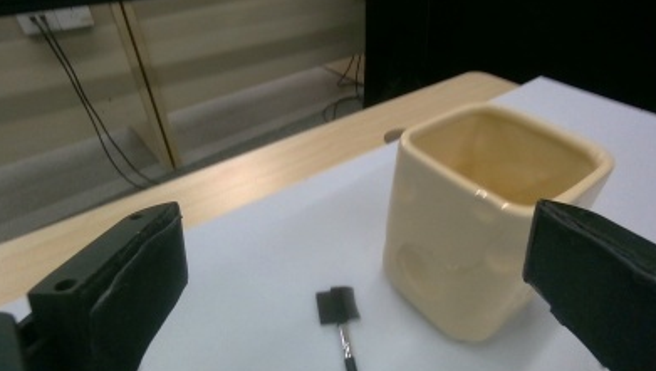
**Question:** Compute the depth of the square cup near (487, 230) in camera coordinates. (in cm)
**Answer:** 15.5

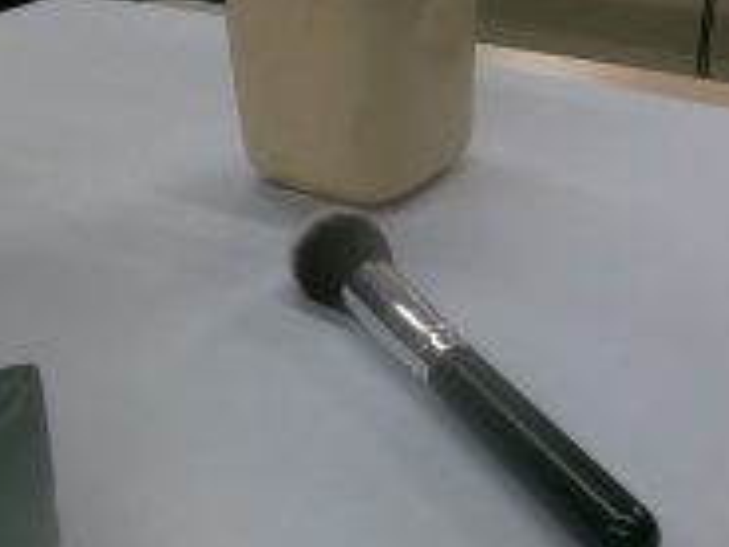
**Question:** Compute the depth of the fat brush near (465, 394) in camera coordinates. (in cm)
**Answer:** 23.0

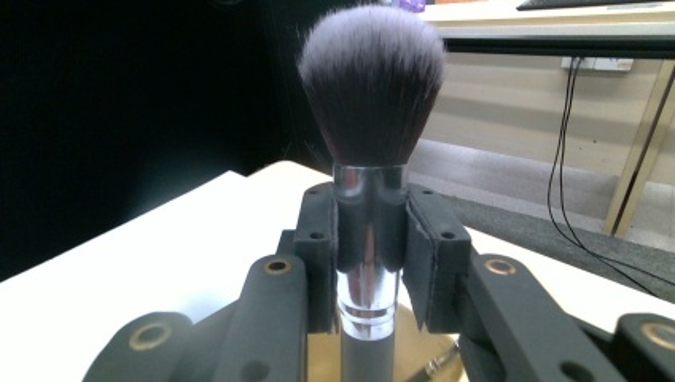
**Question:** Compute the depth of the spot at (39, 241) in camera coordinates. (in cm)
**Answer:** 101.3

